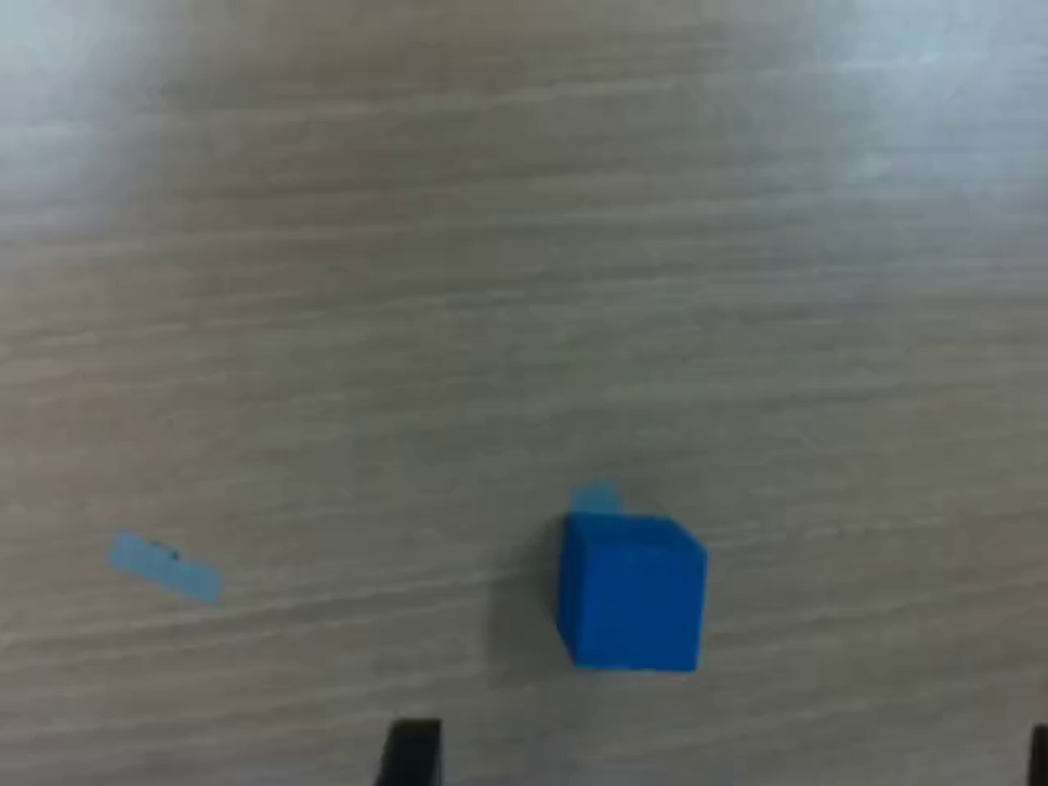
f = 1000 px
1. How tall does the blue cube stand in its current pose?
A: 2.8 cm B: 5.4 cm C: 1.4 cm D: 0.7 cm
A: 2.8 cm
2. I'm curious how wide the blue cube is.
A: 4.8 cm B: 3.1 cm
B: 3.1 cm
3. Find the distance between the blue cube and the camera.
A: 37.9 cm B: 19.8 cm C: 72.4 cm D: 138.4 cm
B: 19.8 cm
